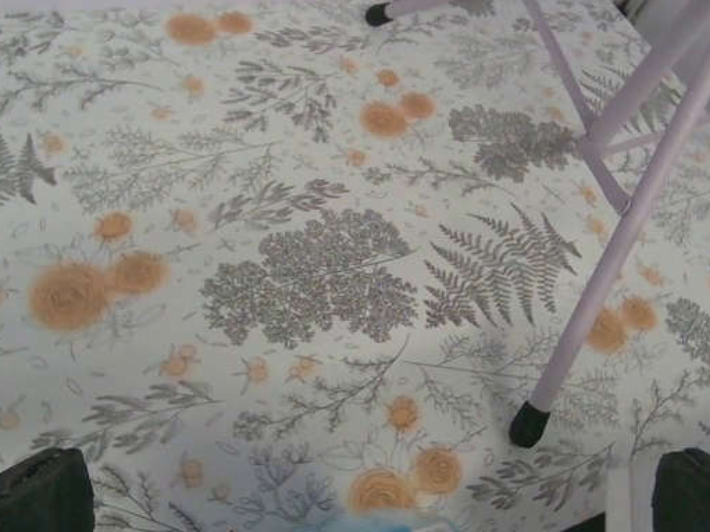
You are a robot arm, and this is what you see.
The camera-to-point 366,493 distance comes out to 34.0 centimeters.
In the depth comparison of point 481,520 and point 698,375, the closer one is point 481,520.
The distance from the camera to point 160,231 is 39.9 centimeters.
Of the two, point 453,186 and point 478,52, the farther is point 478,52.
